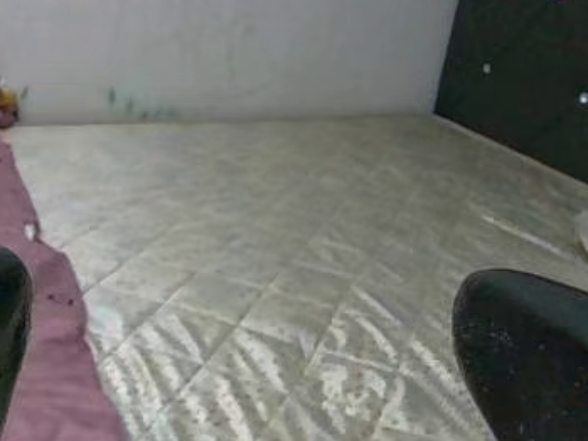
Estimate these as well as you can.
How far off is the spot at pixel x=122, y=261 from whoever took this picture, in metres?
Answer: It's 0.907m away.
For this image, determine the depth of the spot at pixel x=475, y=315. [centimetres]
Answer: 10.0cm.
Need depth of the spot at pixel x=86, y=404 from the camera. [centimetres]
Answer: 59.6cm from the camera.
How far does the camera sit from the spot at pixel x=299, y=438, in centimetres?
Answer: Depth: 65.6cm.
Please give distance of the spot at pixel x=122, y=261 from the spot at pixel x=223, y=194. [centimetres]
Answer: Straight line: 30.3cm.
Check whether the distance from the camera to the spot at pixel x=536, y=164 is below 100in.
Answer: Yes
